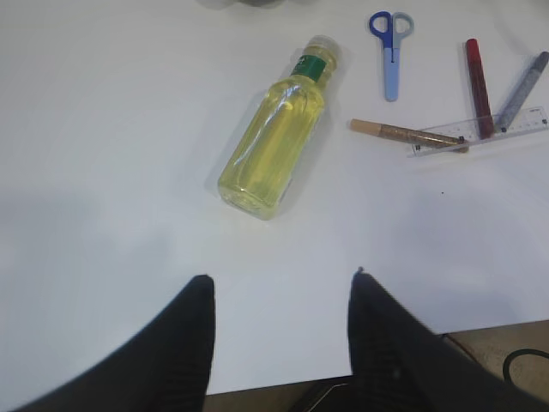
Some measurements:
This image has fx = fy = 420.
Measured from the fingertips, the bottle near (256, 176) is 27.2 cm away.
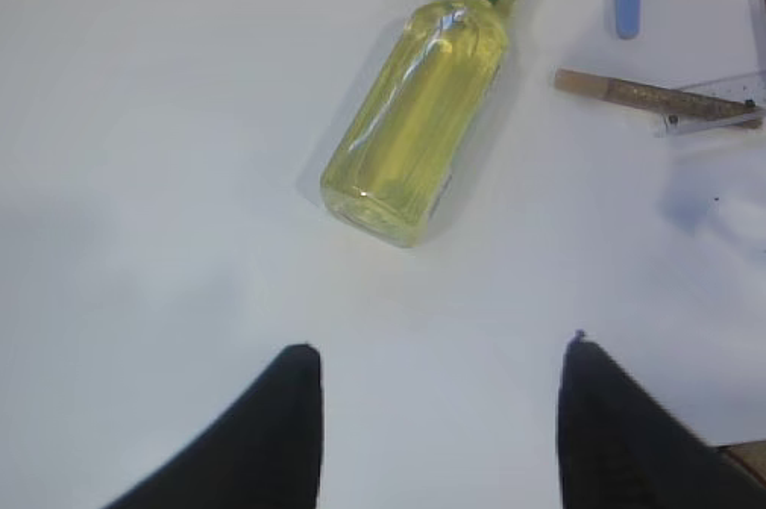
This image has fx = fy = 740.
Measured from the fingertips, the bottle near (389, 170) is 27.2 cm away.
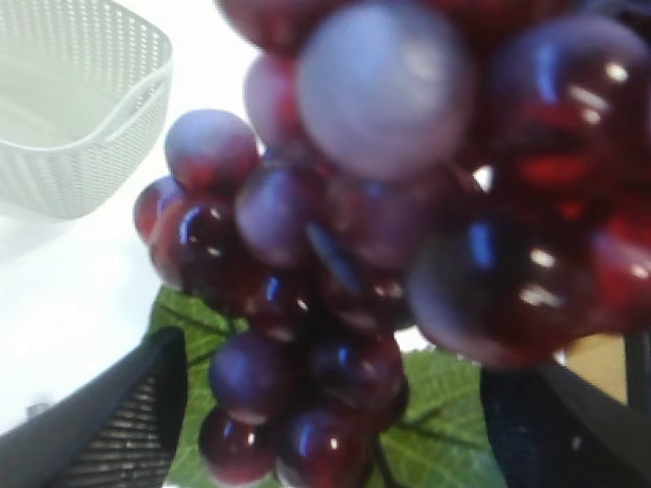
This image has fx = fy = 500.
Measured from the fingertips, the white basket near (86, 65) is 40.4 cm away.
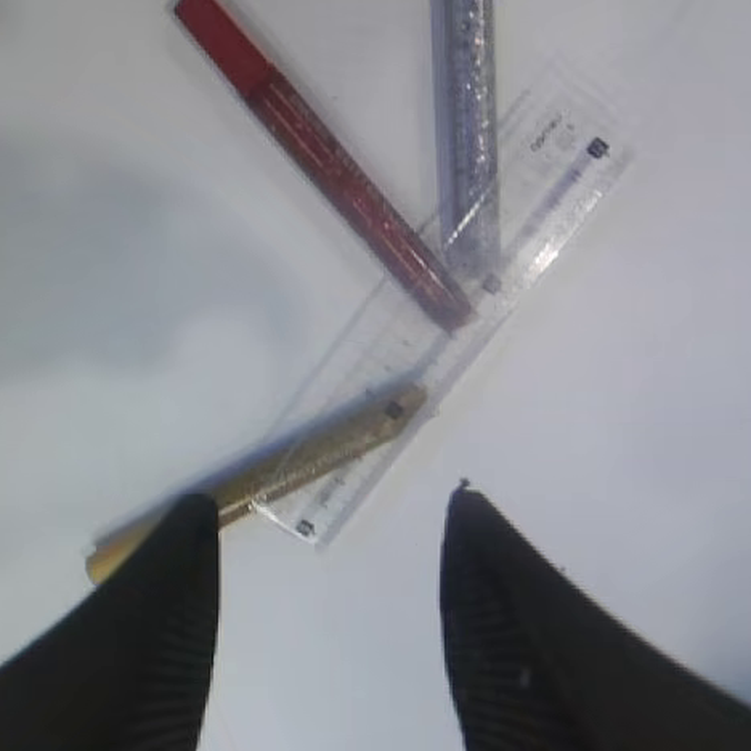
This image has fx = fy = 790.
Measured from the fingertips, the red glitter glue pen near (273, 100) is 15.1 cm away.
